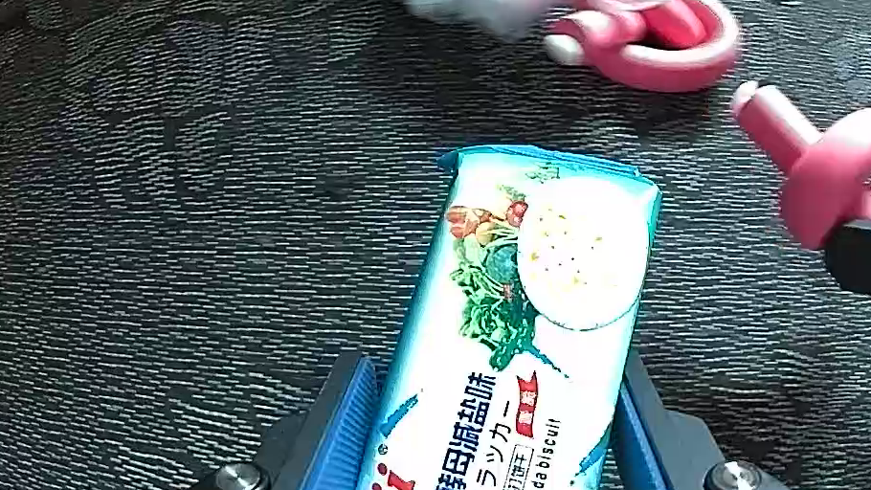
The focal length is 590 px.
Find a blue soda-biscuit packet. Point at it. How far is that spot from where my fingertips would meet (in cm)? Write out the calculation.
Where the fingertips would meet: at (484, 361), depth ~ 13.1 cm
Blue soda-biscuit packet: at (481, 464), depth ~ 9.4 cm
Forward = object depth - fingertip depth = 9.4 - 13.1 = -3.7 cm
Right of the fingertips ~ 0.0 cm
Down from the fingertips ~ 0.9 cm
Straight-line distance = sqrt(forward**2 + right**2 + down**2) = sqrt((-3.7)**2 + 0.0**2 + 0.9**2) = 3.8 cm
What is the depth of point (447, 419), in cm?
9.7
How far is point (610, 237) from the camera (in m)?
0.111
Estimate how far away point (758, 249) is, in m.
0.195
